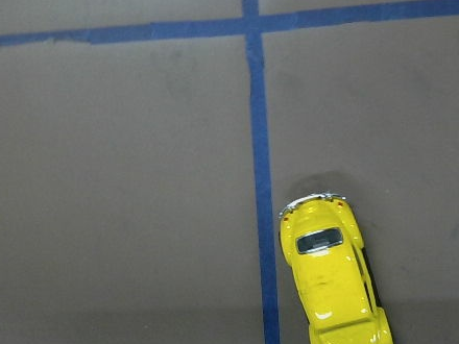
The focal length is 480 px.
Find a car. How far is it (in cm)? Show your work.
Location: (320, 234)
Edges: (298, 295), (370, 274)
Span in pixels = sqrt((370 - 298)^2 + (295 - 274)^2) = 75 px
True span: about 4.4 cm
Distance = focal length * true span / span in pixels = 480 * 4.4 / 75 = 28.2 cm
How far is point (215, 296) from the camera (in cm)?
31.5
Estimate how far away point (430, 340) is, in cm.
30.2
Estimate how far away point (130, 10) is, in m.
0.298
